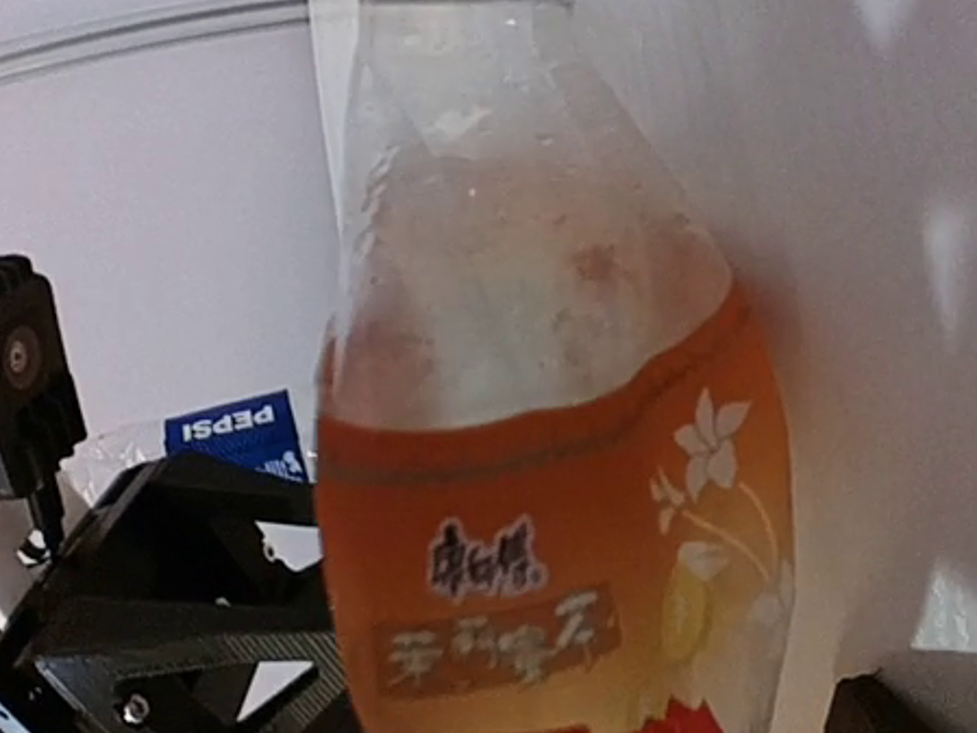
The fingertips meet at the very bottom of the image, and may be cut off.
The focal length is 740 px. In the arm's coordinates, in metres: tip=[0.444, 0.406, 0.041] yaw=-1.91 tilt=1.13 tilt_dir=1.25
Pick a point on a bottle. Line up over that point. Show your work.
Bottle: at (588, 586)
Spot straight below the gripper: (802, 640)
Gap right in the image ≈ 0.008 m, ignoring height (the point only appears left of the landing spot because of the viewpoint)
Gap up in the image ≈ 0.037 m
Image right, in the arm's axes = (cos(yaw), sin(yaw)) = (cos(-1.91), sin(-1.91)) = (-0.333, -0.943)
Image up, in the arm's axes = (-sin(yaw), cos(yaw)) = (0.943, -0.333)
Move = gap right × image right + gap up × image up = 0.008 × (-0.333, -0.943) + 0.037 × (0.943, -0.333) = (0.032, -0.020) m
New position = tip + move = (0.444, 0.406) + (0.032, -0.020) = (0.476, 0.386) m
Length of the move = √(0.032² + (-0.020)²) = 0.038 m
Already lined up (within 0.02 m)? 0.038 ≥ 0.02, so no
